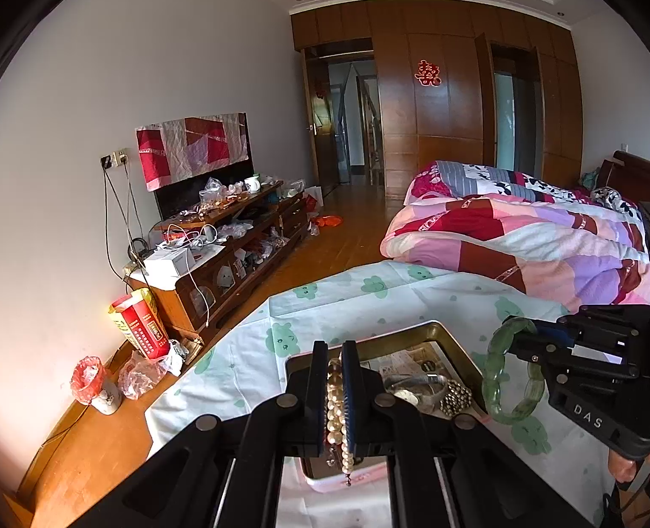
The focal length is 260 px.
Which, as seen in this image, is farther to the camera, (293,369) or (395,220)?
(395,220)

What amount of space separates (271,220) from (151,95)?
118.8cm

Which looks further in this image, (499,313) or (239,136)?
(239,136)

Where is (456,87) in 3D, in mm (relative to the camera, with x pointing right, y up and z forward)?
(1418, 1980, 2125)

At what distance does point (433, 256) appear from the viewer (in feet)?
2.07

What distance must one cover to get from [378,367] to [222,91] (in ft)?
6.95

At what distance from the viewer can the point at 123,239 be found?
1.08 meters

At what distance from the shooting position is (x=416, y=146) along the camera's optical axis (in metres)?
2.67

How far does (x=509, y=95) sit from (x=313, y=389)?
413.8cm

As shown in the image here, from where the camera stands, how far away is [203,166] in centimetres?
140.9

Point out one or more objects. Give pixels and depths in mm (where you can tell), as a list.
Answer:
- green jade bangle (514, 370)
- metal watch (414, 390): 237 mm

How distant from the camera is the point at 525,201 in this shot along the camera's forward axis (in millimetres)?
862

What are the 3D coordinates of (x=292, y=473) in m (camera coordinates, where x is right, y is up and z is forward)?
(-0.034, -0.202, 0.192)

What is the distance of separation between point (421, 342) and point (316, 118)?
331.3 cm

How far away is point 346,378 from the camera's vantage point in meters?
0.09

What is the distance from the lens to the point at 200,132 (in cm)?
132.0

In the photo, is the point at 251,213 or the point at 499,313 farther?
the point at 251,213

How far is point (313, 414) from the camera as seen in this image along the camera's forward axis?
0.237 ft
